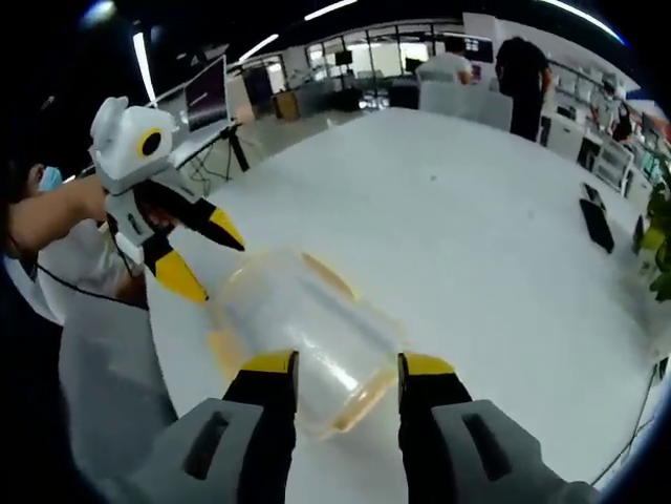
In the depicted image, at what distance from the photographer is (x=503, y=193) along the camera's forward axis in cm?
34.0

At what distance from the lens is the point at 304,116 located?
13.586ft

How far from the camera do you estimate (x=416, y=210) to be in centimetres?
33.9

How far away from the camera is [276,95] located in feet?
12.989

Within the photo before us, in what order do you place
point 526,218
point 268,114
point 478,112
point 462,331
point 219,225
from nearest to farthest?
point 219,225
point 462,331
point 526,218
point 478,112
point 268,114

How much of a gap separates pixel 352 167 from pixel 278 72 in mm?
5664

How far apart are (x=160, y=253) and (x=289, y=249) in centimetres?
20.6

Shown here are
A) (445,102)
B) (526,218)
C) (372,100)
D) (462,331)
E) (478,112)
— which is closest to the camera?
(462,331)

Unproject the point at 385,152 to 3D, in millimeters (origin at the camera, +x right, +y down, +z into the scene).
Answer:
(100, -255, 508)

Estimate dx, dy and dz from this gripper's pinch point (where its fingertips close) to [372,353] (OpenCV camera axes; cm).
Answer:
(1.7, 4.3, 8.0)

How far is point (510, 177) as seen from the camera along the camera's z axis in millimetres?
375

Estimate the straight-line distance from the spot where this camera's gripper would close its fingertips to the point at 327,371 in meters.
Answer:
0.100

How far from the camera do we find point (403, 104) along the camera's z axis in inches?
148.02

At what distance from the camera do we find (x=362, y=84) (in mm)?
4007

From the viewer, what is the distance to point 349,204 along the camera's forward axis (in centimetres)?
37.7

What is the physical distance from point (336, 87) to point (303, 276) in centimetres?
538.6

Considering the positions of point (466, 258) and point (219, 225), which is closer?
point (219, 225)

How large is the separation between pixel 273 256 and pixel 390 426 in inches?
10.69

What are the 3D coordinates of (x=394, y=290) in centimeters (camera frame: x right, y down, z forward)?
(5.8, 4.1, 25.2)

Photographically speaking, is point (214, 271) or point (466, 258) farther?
point (214, 271)

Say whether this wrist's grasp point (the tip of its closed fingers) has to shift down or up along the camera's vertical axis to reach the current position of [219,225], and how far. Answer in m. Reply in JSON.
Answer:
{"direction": "up", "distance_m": 0.083}

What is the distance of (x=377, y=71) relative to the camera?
12.616ft

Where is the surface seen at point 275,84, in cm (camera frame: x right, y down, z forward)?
(-170.5, -416.6, 405.2)

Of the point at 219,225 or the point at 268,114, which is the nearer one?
the point at 219,225

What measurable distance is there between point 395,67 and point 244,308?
227.25 inches

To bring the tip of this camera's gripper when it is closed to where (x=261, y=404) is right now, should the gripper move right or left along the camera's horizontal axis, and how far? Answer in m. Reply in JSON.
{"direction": "left", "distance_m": 0.039}

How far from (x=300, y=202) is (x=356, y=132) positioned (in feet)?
1.337
